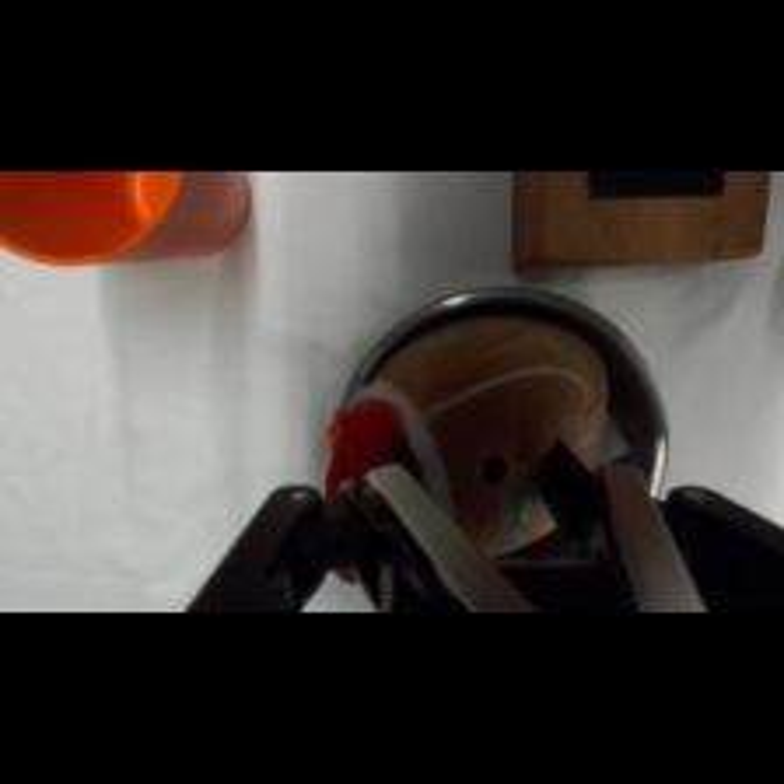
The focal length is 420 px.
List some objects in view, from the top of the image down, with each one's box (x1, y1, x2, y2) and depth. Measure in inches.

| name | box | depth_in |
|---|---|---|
| orange cup | [0, 172, 248, 266] | 6.2 |
| wooden block | [514, 172, 770, 270] | 6.5 |
| metal bowl | [343, 287, 668, 497] | 6.4 |

